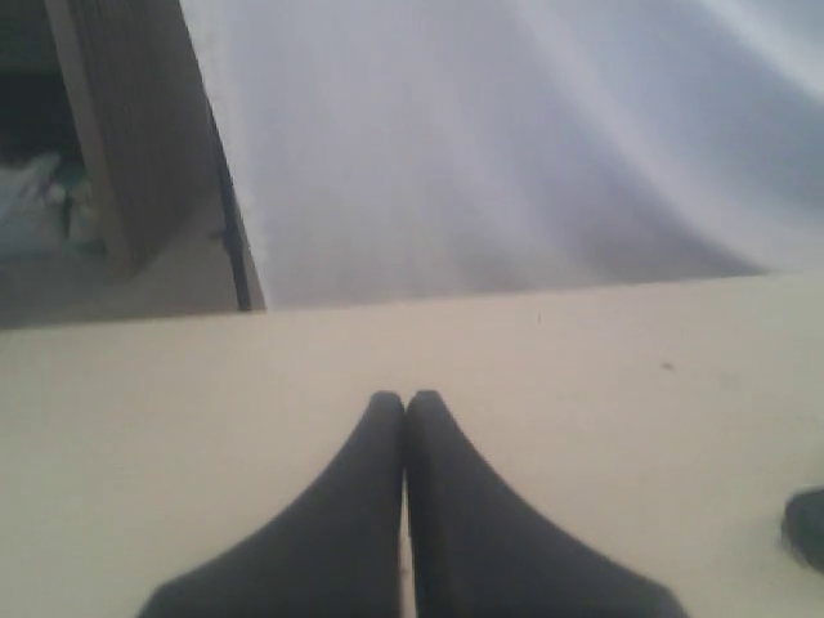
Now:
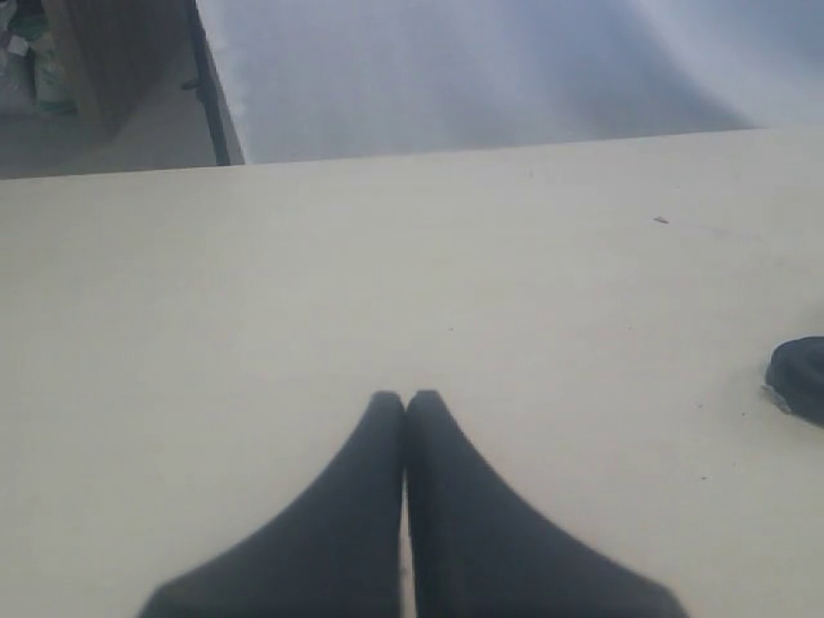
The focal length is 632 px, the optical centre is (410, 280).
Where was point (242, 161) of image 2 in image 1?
[264, 306]
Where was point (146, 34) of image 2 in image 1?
[176, 182]
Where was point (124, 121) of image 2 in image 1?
[150, 261]
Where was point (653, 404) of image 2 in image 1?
[669, 561]
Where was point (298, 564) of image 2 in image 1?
on the gripper
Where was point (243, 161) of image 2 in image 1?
[265, 307]
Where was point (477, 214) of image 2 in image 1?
[487, 359]
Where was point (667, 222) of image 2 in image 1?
[672, 367]
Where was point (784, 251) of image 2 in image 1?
[789, 398]
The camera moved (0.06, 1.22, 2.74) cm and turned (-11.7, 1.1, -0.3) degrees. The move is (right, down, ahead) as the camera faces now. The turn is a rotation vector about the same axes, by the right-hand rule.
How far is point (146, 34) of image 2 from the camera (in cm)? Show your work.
Match in image 1: (176, 182)
Lens distortion: small
Corrected for the turn = (176, 182) rotated by (11.7, -1.1, 0.3) degrees = (149, 41)
Parallax in y = 41 - 34 = 7 px, too small to triangulate
Depth by eye ≈ 271.6 cm
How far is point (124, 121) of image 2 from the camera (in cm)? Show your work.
Match in image 1: (150, 261)
Lens distortion: small
Corrected for the turn = (150, 261) rotated by (11.7, -1.1, 0.3) degrees = (129, 127)
Parallax in y = 127 - 121 = 6 px, too small to triangulate
Depth by eye ≈ 262.9 cm
